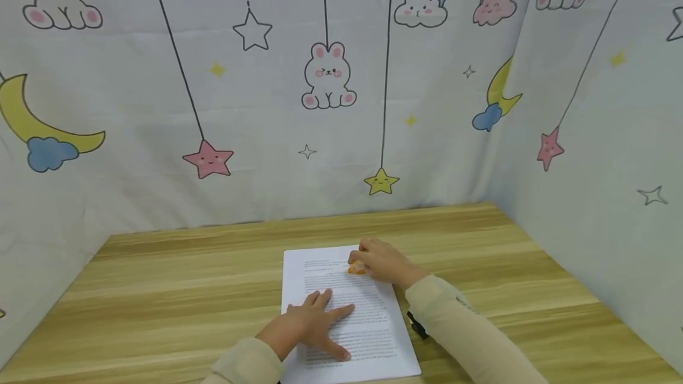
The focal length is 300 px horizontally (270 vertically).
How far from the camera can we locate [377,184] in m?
0.761

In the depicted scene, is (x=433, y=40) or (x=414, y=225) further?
(x=414, y=225)

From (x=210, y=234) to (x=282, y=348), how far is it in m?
0.458

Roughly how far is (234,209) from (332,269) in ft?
1.008

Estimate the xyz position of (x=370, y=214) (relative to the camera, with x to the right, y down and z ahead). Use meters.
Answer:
(0.076, 0.069, 0.803)

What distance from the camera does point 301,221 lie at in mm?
780

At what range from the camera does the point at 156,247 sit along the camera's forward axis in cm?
69.8

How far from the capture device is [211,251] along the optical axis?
26.76 inches

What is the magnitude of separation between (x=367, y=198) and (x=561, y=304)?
453 mm

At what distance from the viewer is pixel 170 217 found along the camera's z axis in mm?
721

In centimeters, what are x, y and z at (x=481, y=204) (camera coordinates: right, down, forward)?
(39.5, 4.1, 85.0)

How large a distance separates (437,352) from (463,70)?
1.955ft

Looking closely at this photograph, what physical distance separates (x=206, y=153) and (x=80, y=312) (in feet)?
1.309

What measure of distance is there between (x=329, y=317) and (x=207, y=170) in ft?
1.432

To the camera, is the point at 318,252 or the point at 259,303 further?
the point at 318,252

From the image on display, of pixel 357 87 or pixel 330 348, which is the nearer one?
pixel 330 348

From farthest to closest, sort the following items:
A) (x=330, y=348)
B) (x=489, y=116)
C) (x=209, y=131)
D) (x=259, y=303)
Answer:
(x=489, y=116) > (x=209, y=131) > (x=259, y=303) > (x=330, y=348)

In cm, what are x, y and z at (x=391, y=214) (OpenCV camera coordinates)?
(13.4, 6.9, 80.1)

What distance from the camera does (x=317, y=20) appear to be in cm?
53.4

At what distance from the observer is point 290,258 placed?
25.53 inches

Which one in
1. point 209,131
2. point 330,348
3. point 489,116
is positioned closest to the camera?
point 330,348

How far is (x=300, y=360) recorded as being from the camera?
18.07 inches

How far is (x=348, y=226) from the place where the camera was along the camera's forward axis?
75.4cm
